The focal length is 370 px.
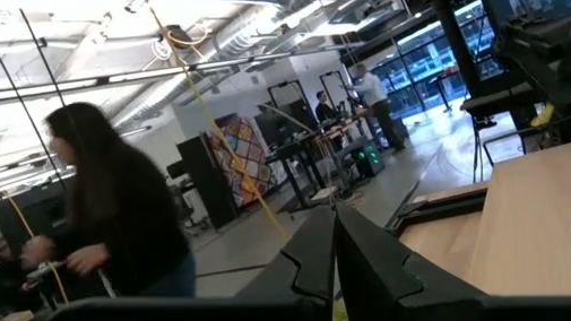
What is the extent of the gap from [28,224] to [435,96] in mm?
4391

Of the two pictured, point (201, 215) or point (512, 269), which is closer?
point (512, 269)

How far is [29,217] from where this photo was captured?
7.456ft

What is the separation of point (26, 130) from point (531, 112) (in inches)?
188.26

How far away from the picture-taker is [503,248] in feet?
0.97

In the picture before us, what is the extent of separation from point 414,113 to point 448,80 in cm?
58.1

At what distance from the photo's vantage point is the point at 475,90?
1.17 m

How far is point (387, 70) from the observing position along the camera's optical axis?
4.77m

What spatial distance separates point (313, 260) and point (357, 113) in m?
4.90

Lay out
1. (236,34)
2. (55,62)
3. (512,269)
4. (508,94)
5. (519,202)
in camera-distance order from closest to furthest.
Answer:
(512,269), (519,202), (508,94), (55,62), (236,34)

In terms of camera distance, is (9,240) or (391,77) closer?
(9,240)

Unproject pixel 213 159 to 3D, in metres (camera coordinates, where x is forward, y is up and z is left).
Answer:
(4.926, 0.010, 0.964)

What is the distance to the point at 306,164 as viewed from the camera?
15.386 feet

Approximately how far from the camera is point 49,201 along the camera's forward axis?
7.669ft

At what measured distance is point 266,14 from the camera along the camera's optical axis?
180.55 inches

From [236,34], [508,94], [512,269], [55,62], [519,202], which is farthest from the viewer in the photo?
[236,34]

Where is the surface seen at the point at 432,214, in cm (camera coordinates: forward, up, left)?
(77.6, -11.5, -31.5)

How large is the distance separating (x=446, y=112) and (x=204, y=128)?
3191mm

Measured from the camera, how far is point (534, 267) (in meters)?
0.26

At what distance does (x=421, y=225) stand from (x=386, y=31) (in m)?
4.64

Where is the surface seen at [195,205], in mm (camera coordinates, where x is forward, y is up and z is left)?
(4904, -590, 1197)

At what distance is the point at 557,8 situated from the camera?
1.22m

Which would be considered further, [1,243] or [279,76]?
[279,76]
